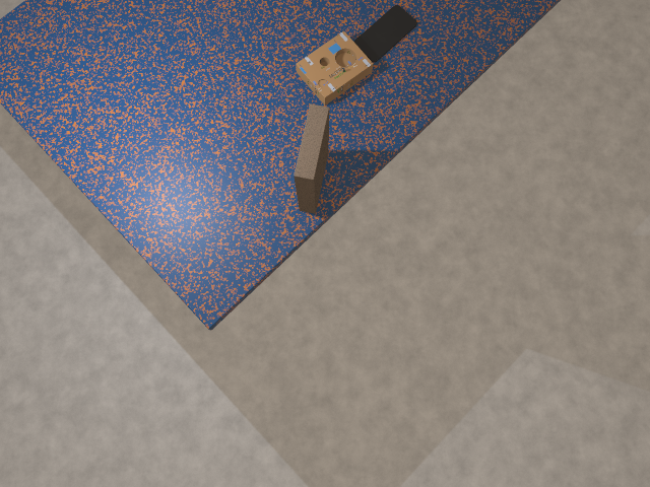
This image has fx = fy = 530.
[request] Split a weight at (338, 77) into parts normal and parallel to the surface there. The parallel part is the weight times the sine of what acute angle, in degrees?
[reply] 0 deg
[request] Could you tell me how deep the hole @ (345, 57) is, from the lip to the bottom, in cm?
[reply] 2 cm
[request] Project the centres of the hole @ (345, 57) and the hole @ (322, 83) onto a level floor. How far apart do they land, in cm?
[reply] 9 cm
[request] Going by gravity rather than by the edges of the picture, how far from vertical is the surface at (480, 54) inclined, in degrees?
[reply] 90 deg
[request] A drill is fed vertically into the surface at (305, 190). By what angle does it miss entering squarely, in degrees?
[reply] 90 deg
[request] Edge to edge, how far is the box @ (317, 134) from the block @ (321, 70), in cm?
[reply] 12 cm
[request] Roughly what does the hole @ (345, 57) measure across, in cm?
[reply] 5 cm
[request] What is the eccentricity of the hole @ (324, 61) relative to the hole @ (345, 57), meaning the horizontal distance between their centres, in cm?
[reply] 5 cm
